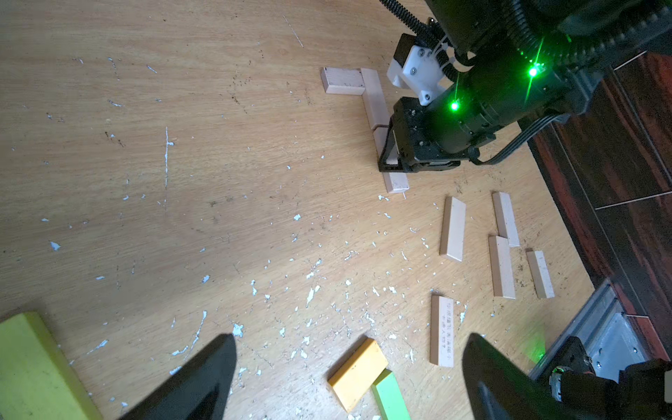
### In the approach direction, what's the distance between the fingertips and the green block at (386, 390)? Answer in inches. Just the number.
3.1

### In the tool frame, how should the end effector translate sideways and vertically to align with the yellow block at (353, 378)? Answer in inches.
right: 0.4, then down: 6.1

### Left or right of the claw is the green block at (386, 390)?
right

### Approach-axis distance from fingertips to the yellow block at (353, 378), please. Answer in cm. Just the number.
7.7

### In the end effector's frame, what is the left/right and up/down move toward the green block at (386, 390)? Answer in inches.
right: 1.7, then down: 7.0

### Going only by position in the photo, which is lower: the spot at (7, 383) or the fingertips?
the spot at (7, 383)

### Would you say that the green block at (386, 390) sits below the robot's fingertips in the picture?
yes

